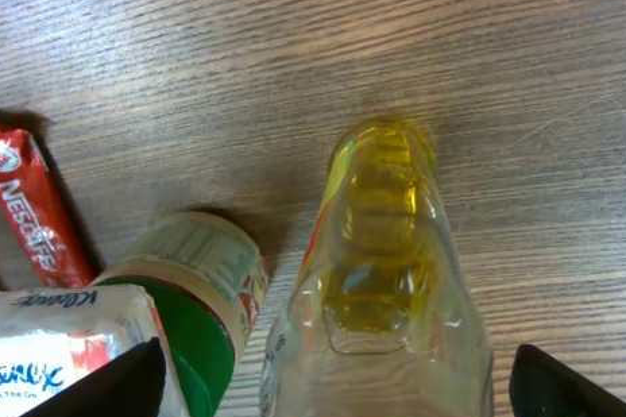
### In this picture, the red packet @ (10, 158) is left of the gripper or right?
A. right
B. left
B. left

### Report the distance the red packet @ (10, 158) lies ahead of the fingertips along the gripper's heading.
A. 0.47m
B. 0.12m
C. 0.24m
B. 0.12m

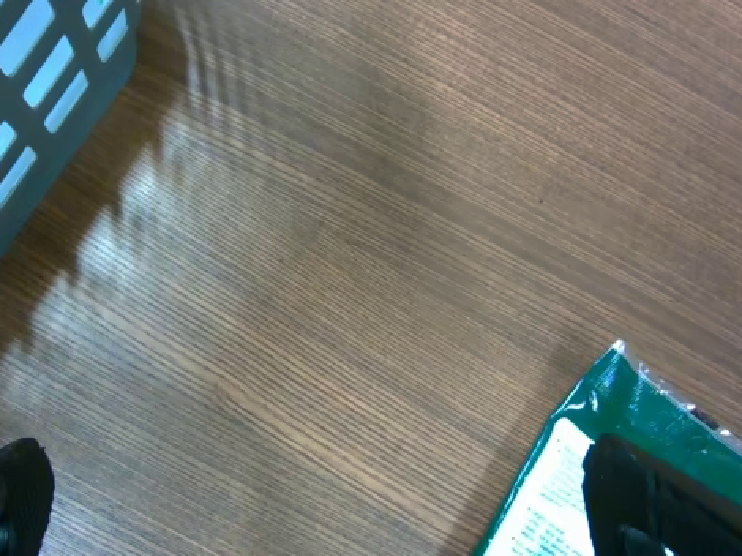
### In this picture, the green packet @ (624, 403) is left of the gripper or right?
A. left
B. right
B. right

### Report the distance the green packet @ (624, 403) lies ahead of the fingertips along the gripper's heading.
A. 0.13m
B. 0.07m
A. 0.13m

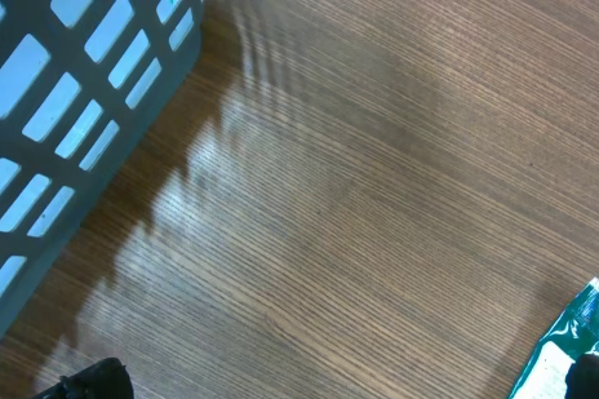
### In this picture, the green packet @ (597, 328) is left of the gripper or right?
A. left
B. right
B. right

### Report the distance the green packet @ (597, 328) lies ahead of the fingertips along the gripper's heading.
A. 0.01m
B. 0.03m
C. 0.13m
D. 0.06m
C. 0.13m

